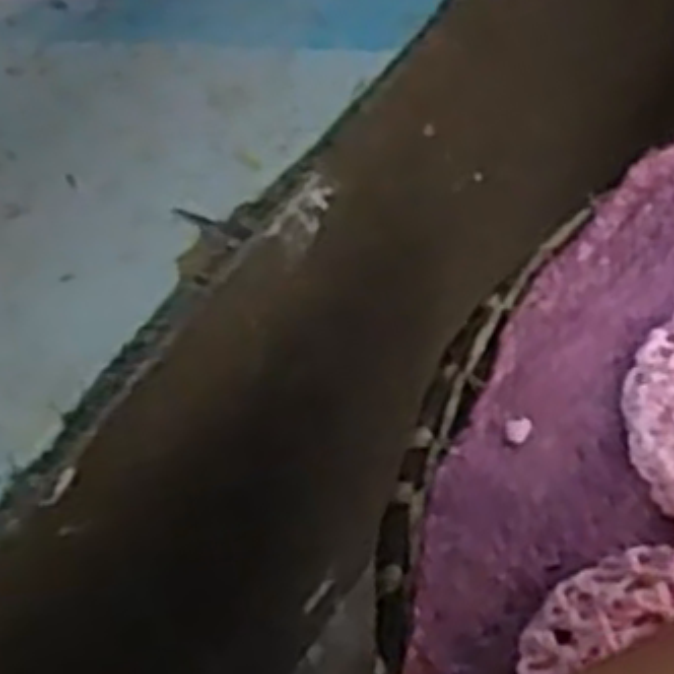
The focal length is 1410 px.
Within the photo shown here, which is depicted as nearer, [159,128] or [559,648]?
[559,648]

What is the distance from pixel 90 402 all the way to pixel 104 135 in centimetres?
9.1

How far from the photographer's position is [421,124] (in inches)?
17.38

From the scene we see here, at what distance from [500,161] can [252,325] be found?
0.510ft

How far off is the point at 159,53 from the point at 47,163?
0.049m

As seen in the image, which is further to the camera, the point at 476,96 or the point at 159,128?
the point at 476,96

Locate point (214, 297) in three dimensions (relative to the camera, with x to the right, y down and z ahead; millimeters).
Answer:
(-32, -10, 372)

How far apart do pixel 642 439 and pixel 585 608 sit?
0.052 meters

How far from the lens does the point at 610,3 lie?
1.805 feet

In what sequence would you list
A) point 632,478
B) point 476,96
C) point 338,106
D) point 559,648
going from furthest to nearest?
point 476,96 > point 338,106 > point 632,478 > point 559,648

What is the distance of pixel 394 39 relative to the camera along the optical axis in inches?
16.35

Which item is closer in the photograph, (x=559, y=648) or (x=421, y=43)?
(x=559, y=648)

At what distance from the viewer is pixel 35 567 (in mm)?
350

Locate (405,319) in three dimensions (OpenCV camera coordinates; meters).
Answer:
(0.024, -0.006, 0.492)

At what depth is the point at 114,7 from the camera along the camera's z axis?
439 mm

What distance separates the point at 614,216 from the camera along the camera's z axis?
41.0 centimetres

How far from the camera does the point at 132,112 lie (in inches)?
16.19

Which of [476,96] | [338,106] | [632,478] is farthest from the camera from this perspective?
[476,96]

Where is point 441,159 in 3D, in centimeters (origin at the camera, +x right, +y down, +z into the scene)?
(3.4, -5.8, 46.5)

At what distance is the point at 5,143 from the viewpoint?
409mm

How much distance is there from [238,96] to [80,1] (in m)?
0.068

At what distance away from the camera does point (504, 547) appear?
0.350m

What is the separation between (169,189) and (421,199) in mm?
105
